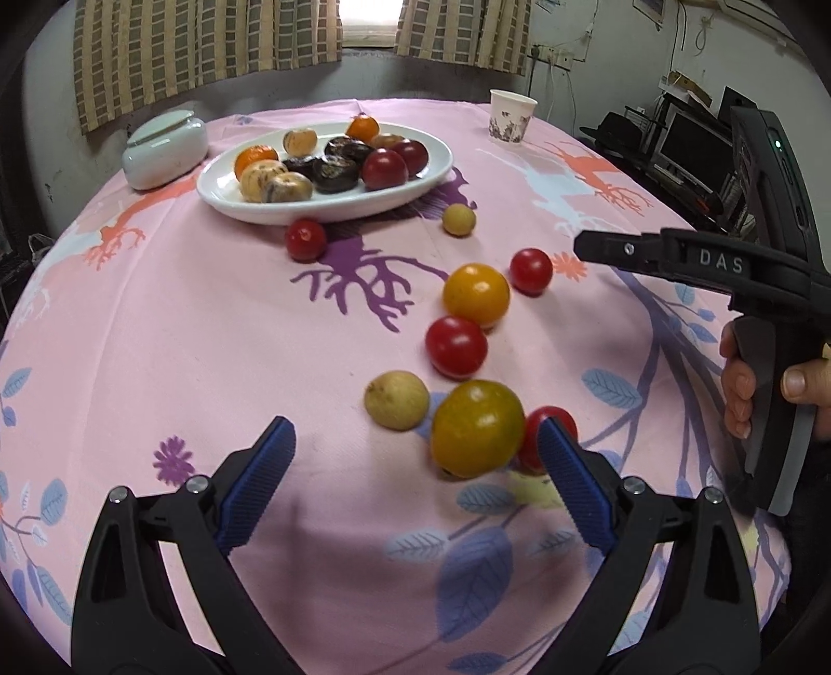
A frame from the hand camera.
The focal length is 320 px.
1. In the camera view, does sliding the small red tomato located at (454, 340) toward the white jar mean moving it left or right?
left
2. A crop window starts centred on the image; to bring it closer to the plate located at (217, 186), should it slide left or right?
left
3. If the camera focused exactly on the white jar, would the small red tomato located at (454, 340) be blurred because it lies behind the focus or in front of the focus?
in front of the focus
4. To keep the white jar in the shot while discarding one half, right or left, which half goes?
right
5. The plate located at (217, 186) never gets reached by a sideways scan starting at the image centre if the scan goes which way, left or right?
right
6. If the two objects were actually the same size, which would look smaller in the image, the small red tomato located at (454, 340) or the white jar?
the white jar
